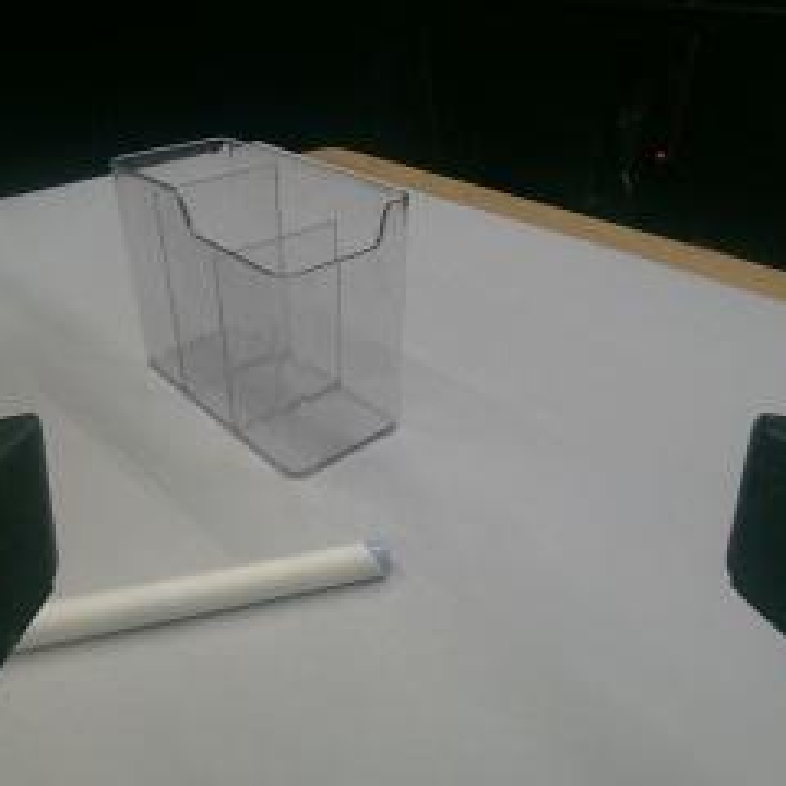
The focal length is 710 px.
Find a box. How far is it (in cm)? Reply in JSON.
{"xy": [266, 296], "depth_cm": 24.1}
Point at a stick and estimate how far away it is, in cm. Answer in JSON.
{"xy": [204, 594], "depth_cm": 22.2}
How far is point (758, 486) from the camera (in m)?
0.082
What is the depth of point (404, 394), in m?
0.333
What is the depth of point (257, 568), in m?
0.227
